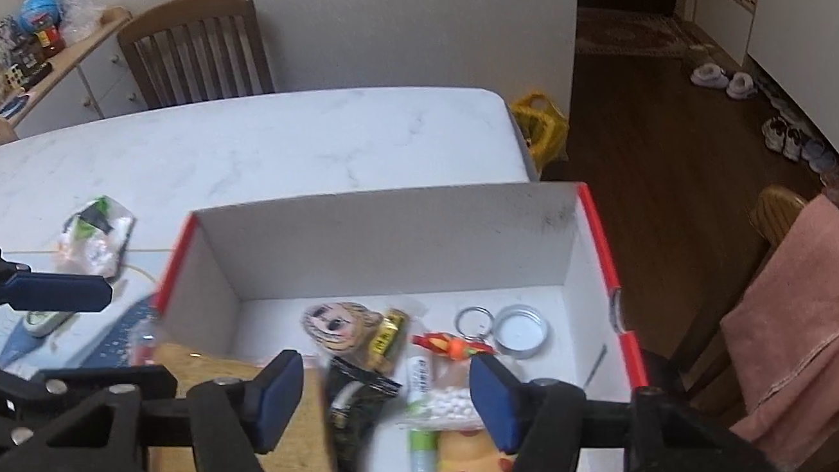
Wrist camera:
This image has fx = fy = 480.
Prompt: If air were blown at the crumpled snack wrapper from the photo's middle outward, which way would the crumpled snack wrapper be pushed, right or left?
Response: Left

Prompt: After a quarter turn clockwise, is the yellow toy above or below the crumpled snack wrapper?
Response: Below

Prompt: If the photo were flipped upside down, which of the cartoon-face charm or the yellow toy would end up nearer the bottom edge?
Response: The cartoon-face charm

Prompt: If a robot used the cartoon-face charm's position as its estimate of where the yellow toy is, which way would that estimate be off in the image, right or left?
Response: Left

